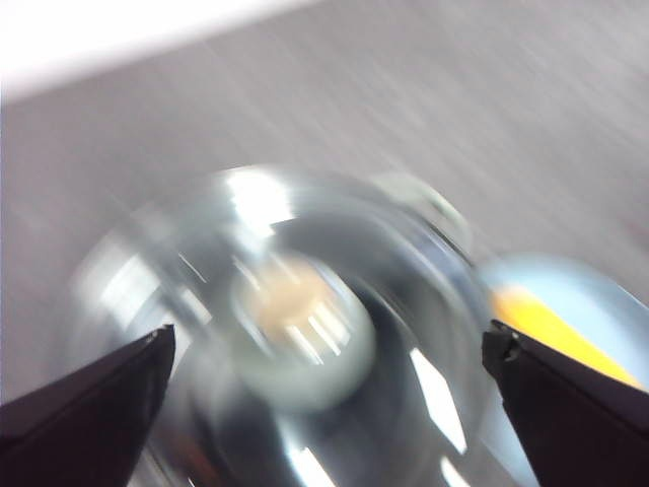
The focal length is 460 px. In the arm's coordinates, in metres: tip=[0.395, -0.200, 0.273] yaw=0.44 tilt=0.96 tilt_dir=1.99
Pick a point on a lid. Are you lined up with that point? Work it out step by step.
Lid: at (295, 325)
Going straight down, the gripper lands at: (323, 473)
Error right in the image ≈ -0.017 m
Error up in the image ≈ 0.047 m
Image right, in the arm's axes = (cos(yaw), sin(yaw)) = (cos(0.44), sin(0.44)) = (0.905, 0.426)
Image up, in the arm's axes = (-sin(yaw), cos(yaw)) = (-0.426, 0.905)
Move = error right × image right + error up × image up = -0.017 × (0.905, 0.426) + 0.047 × (-0.426, 0.905) = (-0.035, 0.035) m
Target = tip + move = (0.395, -0.200) + (-0.035, 0.035) = (0.360, -0.165) m
Length of the move = √((-0.035)² + 0.035²) = 0.049 m
Lined up (within 0.02 m)? 0.049 ≥ 0.02, so no
